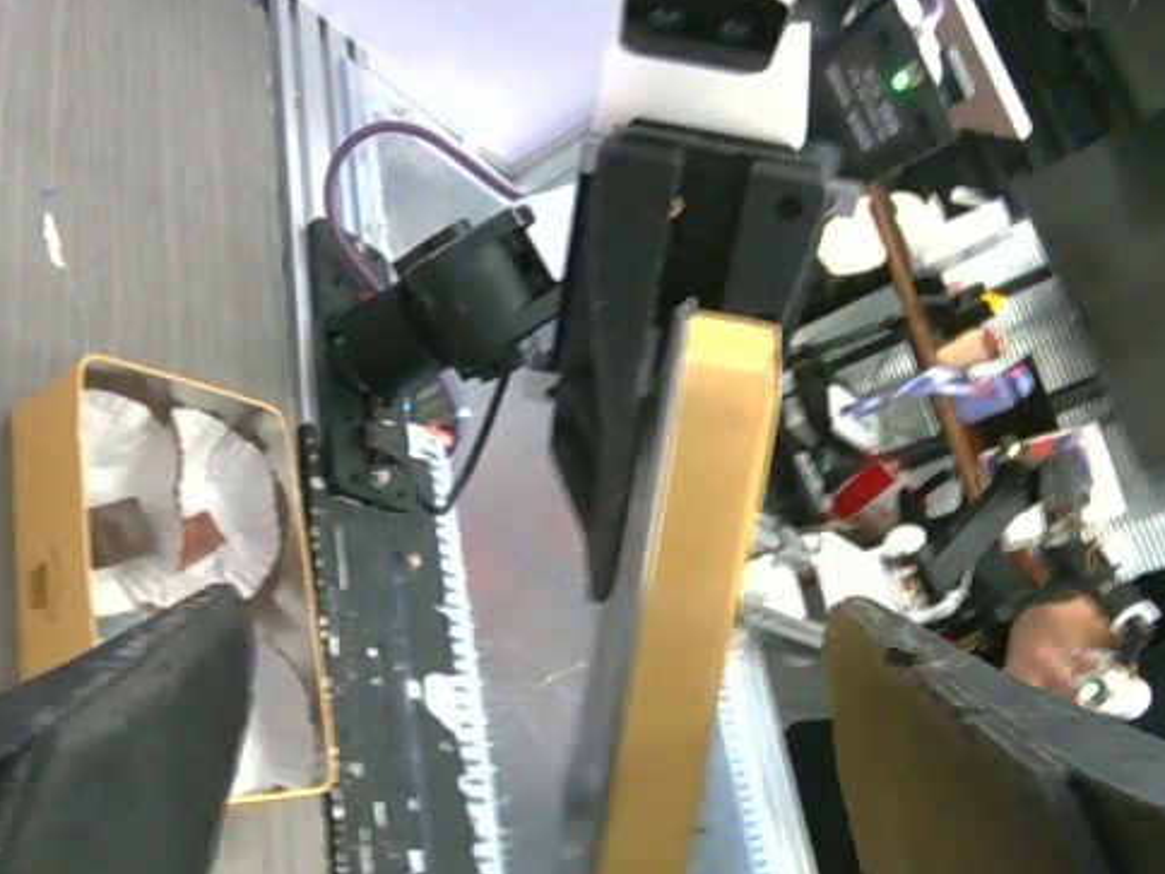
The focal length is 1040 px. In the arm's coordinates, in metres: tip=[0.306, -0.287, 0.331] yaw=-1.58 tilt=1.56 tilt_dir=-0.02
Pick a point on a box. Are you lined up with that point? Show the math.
Box: at (51, 511)
Where the gripper would land if lowered vertically: (533, 605)
Offset right in the picture ≈ 0.032 m (measured in the arm's xy plane; from this camera angle, the point appears left of the landing spot)
Offset up in the picture ≈ 0.175 m
Picture right, in the arm's axes = (cos(yaw), sin(yaw)) = (cos(-1.58), sin(-1.58)) = (-0.009, -1.000)
Picture up, in the arm's axes = (-sin(yaw), cos(yaw)) = (1.000, -0.009)
Move = offset right × picture right + offset up × picture up = 0.032 × (-0.009, -1.000) + 0.175 × (1.000, -0.009) = (0.175, -0.034) m
Target = tip + move = (0.306, -0.287) + (0.175, -0.034) = (0.481, -0.321) m
Distance to move = √(0.175² + (-0.034)²) = 0.178 m
Lined up (within 0.02 m)? 0.178 ≥ 0.02, so no
